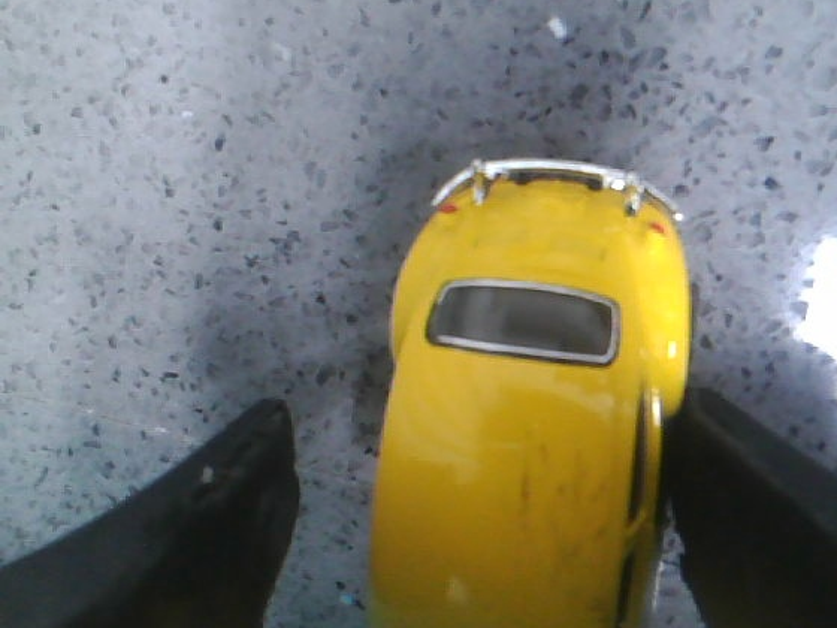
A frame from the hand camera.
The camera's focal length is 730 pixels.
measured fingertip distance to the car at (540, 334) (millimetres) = 38
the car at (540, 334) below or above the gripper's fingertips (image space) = above
